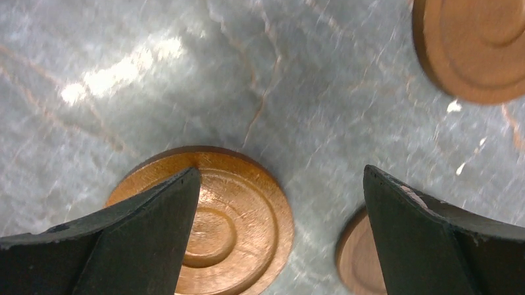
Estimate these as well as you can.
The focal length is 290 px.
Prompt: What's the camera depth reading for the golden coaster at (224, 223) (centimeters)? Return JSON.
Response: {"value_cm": 16.5}

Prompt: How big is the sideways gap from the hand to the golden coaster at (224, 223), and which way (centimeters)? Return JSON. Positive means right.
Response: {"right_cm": -3.2}

